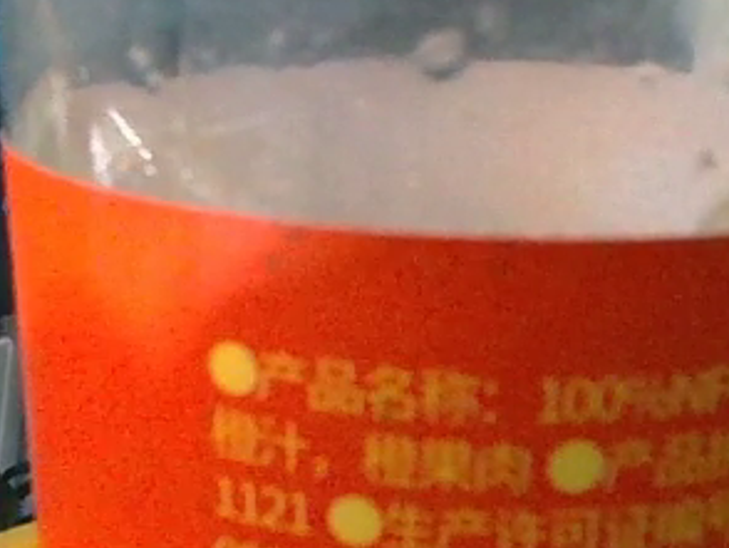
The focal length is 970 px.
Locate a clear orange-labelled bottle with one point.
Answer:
(484, 400)

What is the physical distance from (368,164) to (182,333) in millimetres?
11

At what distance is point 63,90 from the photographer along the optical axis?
5.0 cm

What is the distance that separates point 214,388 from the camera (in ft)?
0.148

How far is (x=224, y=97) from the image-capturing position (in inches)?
1.81

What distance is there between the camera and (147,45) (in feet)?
0.157

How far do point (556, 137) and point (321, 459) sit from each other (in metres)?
0.018

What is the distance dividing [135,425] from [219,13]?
0.020 meters

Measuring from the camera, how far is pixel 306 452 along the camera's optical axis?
0.145 ft

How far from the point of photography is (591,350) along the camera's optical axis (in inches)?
1.66

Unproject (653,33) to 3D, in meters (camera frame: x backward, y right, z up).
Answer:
(-0.043, 0.013, 0.011)

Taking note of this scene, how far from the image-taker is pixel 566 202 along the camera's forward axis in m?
0.043

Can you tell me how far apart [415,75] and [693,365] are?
1.8 centimetres

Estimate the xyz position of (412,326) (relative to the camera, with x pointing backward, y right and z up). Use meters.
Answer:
(-0.042, 0.002, -0.002)

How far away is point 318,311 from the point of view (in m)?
0.043
